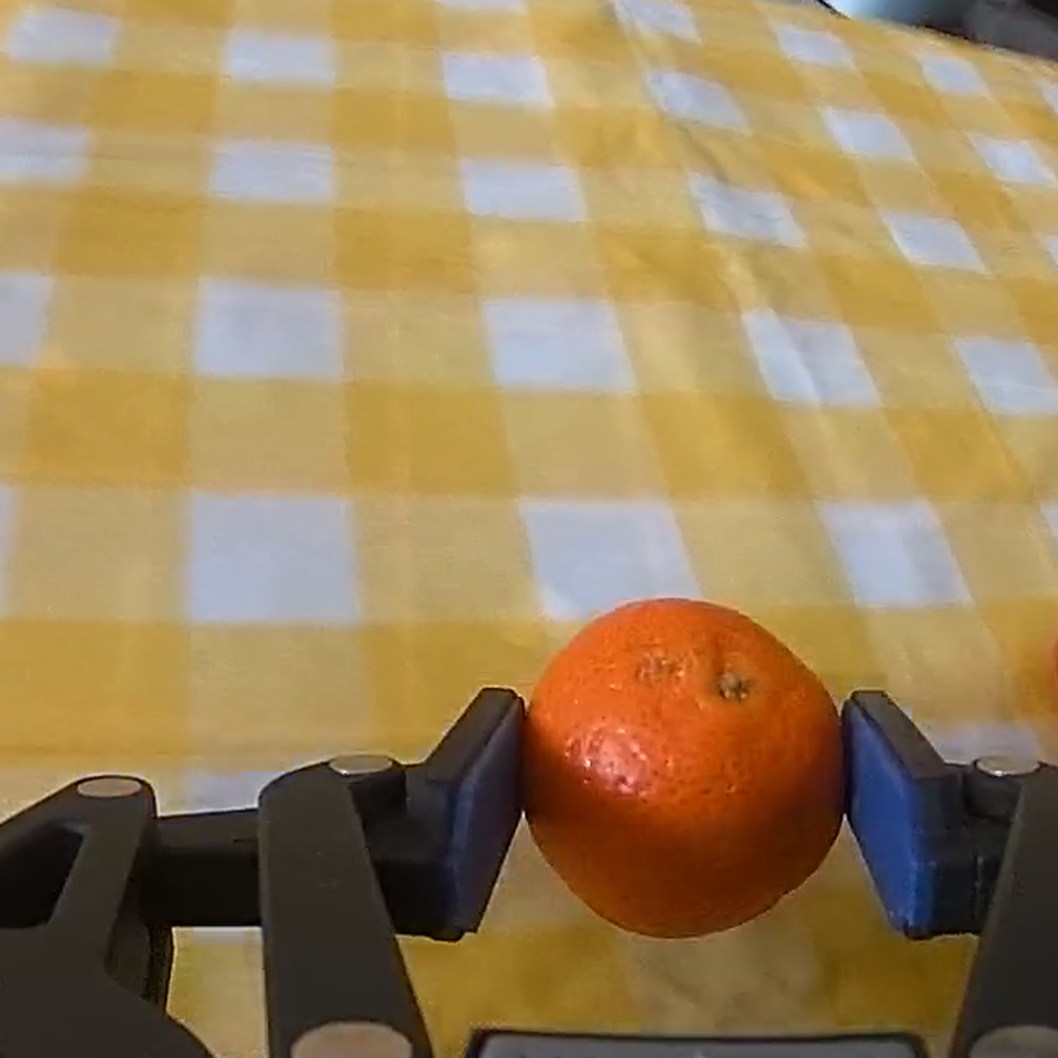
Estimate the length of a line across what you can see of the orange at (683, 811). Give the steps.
Actual size ≈ 4.3 cm
Edge pixels: (683, 598), (683, 939)
Apparent size = 939 - 598 = 341 px
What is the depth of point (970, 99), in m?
0.420
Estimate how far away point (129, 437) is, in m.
0.196
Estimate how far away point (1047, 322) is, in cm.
32.5
